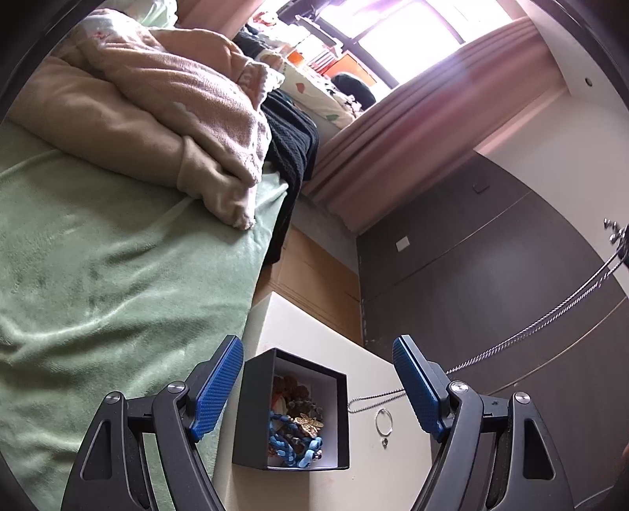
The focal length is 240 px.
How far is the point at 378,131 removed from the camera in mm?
1255

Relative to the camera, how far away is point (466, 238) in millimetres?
1054

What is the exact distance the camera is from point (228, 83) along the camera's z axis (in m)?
0.320

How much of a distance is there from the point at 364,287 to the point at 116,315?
1415 mm

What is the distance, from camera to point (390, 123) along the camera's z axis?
1211mm

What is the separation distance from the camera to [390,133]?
1.260 metres

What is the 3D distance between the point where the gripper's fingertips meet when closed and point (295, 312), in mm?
224

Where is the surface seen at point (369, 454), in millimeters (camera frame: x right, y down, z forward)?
(81, 277, 286)

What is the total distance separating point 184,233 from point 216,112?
19.6 centimetres

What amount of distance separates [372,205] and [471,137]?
89.1 cm

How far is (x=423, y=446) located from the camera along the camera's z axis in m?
0.376

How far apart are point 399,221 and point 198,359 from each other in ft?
5.233

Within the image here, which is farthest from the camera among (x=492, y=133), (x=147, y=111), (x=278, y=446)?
(x=492, y=133)

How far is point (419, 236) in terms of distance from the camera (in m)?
1.345

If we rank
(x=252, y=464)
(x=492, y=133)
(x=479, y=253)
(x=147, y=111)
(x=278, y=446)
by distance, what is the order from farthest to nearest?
(x=492, y=133), (x=479, y=253), (x=147, y=111), (x=278, y=446), (x=252, y=464)

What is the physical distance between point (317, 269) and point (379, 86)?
186.1 centimetres

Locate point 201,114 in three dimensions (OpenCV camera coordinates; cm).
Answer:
(-16.9, -23.4, 27.2)

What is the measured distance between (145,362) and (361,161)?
154.2 centimetres

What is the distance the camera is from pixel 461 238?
1078 mm

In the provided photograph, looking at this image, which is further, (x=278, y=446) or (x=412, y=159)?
(x=412, y=159)

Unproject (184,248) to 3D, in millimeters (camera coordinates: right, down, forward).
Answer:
(-164, -31, 269)

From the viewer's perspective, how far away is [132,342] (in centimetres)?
16.8

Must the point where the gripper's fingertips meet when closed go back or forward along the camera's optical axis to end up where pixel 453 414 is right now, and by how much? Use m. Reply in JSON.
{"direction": "back", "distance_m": 0.066}

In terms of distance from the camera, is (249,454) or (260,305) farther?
(260,305)

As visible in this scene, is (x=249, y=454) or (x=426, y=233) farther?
(x=426, y=233)

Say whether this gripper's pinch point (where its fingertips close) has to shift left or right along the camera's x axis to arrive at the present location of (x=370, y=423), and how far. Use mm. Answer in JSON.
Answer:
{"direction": "right", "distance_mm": 88}

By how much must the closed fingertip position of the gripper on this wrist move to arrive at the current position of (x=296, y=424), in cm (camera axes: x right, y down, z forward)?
(-2.0, 12.0, 8.1)
